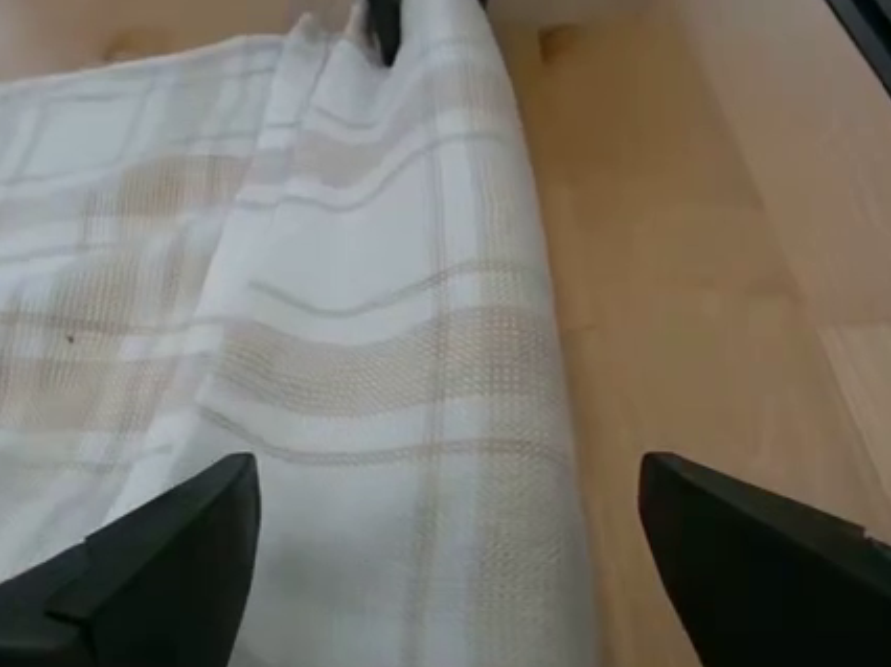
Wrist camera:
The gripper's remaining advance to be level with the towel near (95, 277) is 86 millimeters.
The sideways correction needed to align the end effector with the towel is 90 millimeters to the left.
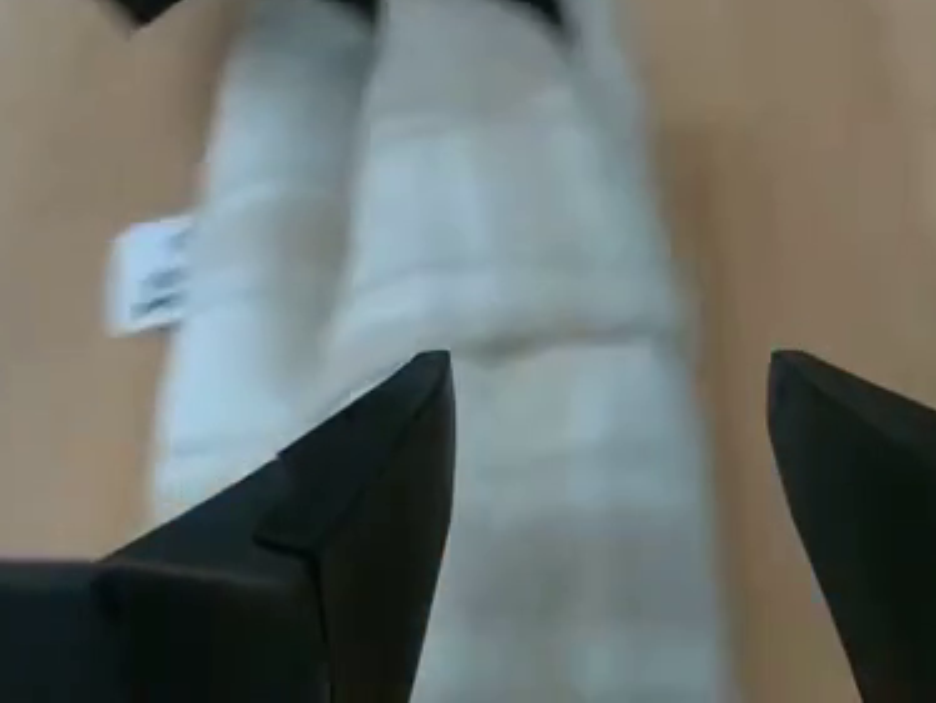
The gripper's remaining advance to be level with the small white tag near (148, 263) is 133 millimeters.
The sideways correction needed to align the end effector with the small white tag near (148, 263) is 128 millimeters to the left.
